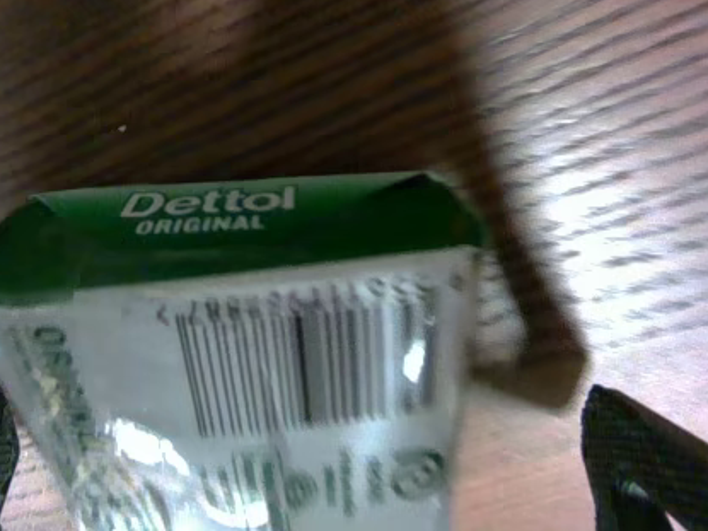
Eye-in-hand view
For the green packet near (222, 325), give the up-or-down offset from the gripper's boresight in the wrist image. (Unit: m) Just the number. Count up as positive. 0.040
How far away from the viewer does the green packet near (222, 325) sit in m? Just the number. 0.053
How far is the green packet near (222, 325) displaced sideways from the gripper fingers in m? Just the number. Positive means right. -0.005
